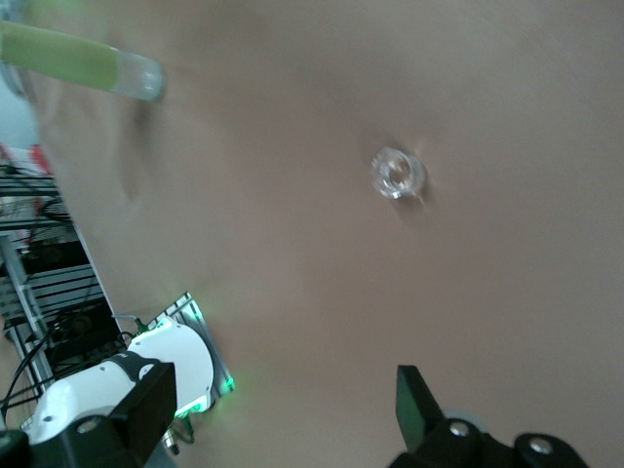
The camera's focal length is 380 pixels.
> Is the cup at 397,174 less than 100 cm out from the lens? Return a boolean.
True
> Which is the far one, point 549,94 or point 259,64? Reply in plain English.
Point 259,64 lies farther out.
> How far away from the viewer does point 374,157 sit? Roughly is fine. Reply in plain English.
The depth is 48 cm.
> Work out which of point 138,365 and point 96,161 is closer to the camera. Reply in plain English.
point 138,365
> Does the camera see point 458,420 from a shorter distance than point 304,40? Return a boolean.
True
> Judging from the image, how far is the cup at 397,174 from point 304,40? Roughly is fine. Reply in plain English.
23 cm
